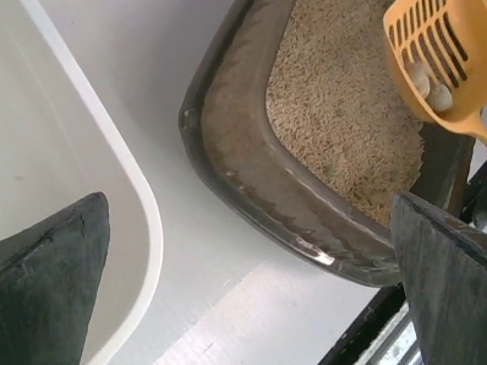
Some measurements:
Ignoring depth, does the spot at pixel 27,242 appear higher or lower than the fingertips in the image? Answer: lower
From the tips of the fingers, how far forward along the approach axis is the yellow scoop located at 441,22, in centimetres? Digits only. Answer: 22.7
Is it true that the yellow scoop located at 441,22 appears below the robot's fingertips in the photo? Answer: no
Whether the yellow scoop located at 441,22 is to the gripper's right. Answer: yes
